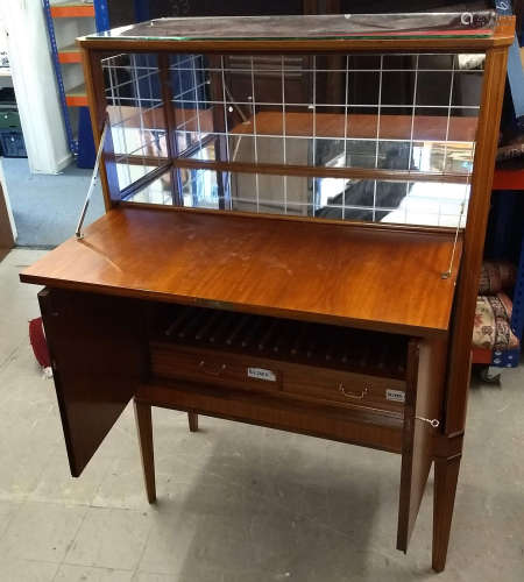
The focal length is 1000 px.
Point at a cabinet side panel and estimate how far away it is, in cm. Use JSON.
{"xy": [475, 240], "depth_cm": 219.2}
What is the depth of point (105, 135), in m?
2.364
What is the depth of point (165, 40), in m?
2.159
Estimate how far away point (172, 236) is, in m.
2.322
